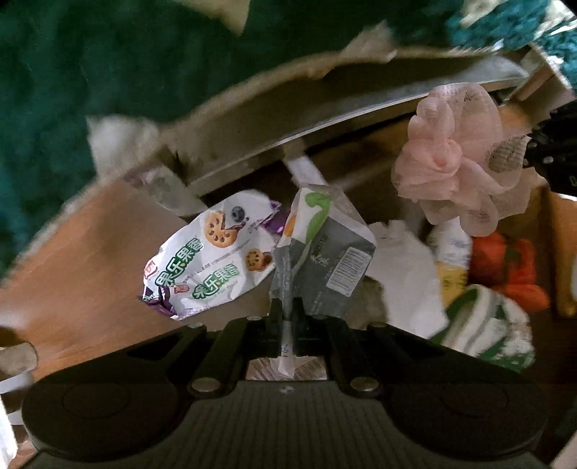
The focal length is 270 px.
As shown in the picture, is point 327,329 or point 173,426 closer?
point 173,426

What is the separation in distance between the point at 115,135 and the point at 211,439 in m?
0.104

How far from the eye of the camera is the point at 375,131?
0.331 meters

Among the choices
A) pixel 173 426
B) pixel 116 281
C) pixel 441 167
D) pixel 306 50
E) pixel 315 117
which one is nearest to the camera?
pixel 173 426

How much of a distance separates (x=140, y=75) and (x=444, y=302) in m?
0.310

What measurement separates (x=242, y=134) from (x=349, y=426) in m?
0.215

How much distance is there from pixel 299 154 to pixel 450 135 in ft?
0.562

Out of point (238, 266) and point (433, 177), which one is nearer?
point (433, 177)

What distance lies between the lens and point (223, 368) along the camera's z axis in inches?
2.60

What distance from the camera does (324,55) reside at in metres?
0.111

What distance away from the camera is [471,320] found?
233 mm

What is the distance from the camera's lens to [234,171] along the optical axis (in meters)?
0.221

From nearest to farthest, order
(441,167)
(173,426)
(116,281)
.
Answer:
(173,426) < (441,167) < (116,281)

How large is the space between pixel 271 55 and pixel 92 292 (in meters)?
0.368

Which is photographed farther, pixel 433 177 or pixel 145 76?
pixel 433 177

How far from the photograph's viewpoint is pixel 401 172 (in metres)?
0.185

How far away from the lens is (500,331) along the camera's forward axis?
22.5 centimetres

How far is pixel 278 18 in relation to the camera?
0.264 feet

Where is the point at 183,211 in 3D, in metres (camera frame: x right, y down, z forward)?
(-0.098, -0.027, 0.245)

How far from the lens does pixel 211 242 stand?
0.279 metres

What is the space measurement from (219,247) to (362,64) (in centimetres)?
24.3

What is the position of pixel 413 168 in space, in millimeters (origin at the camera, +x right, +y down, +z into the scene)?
(94, -52, 177)

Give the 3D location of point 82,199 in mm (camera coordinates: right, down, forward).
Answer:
(-88, -17, 92)
